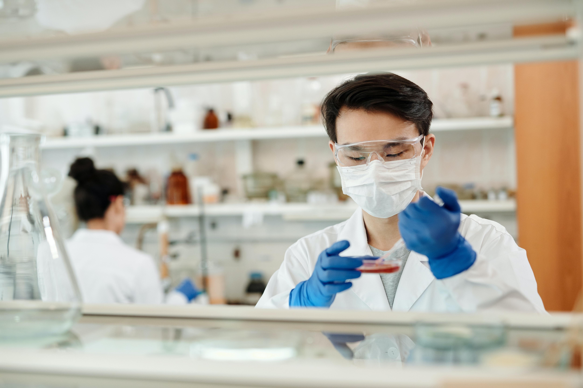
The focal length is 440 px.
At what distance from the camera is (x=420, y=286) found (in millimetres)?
1151

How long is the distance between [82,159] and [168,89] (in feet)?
3.34

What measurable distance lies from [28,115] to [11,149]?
10.7ft

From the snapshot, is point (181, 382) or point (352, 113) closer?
point (181, 382)

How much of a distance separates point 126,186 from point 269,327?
2.16 meters

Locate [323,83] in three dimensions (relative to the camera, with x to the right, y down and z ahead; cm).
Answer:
(20, -71, 284)

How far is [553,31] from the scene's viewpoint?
176 centimetres

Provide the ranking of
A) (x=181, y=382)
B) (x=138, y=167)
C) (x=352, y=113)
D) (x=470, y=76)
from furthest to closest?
(x=138, y=167) > (x=470, y=76) > (x=352, y=113) > (x=181, y=382)

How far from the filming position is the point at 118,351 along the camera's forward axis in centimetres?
52

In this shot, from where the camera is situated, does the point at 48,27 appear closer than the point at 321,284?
Yes

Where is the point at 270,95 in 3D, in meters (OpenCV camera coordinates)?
(-0.14, -0.64, 2.88)

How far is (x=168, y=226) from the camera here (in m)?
3.12

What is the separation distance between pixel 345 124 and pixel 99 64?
2.30 ft

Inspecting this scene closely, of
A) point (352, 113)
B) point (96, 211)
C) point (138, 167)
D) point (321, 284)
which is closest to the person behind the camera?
point (321, 284)

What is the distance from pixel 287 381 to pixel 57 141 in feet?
10.3

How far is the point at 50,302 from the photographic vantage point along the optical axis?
62 centimetres

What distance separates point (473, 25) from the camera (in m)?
0.45

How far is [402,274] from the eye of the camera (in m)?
1.18

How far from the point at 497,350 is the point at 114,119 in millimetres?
3136

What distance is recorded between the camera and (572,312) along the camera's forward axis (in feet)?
1.73

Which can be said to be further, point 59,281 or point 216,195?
point 216,195

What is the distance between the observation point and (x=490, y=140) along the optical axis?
2688 mm

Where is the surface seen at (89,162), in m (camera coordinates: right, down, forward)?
(-0.95, -0.15, 2.09)
